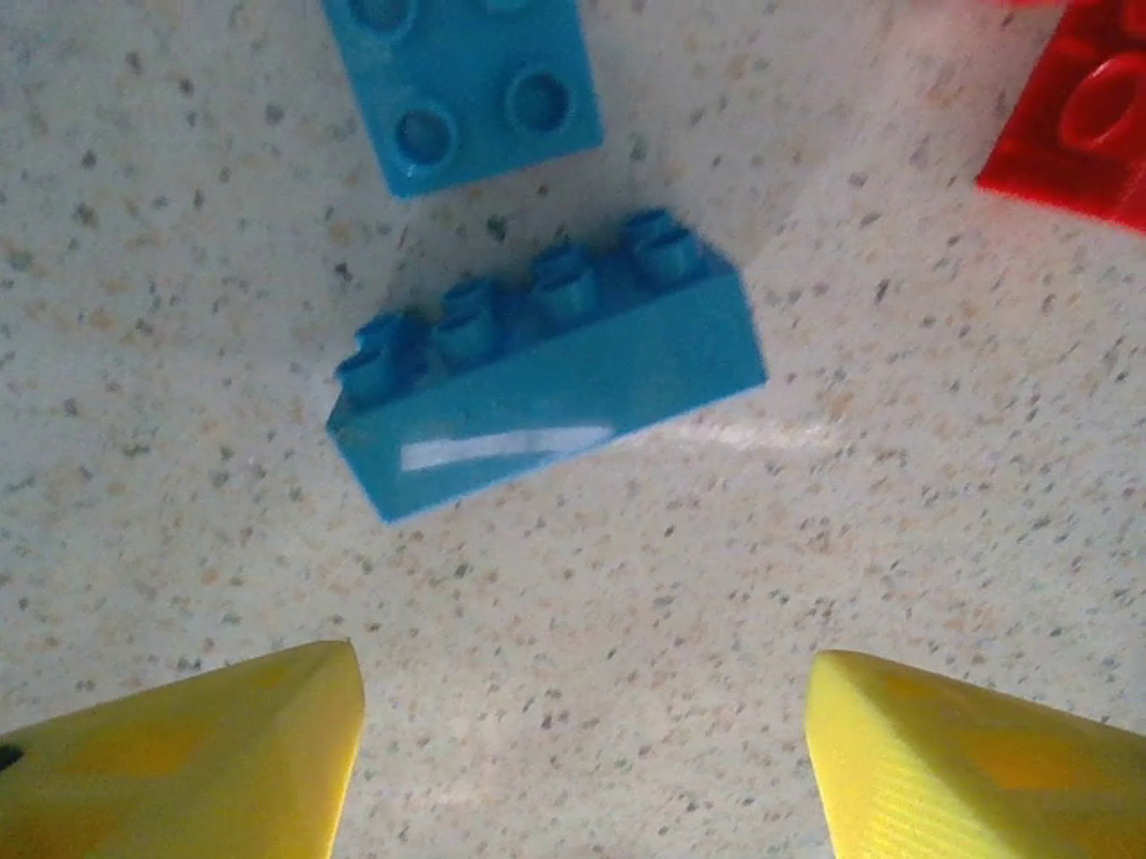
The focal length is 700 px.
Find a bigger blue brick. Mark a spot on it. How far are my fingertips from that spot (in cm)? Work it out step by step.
Where the fingertips would meet: pixel (582, 684), depth: about 9.3 cm
Bigger blue brick: pixel (631, 339), depth: about 9.8 cm
Ahead = object depth - fingertip depth = 9.8 - 9.3 = 0.5 cm
Right of the fingertips: about 0.7 cm
Down from the fingertips: about -4.7 cm
Distance = sqrt(ahead^2 + right^2 + down^2) = sqrt(0.5^2 + 0.7^2 + (-4.7)^2) = 4.8 cm
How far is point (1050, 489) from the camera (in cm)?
15.8
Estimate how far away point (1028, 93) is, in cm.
11.6
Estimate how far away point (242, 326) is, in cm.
12.4
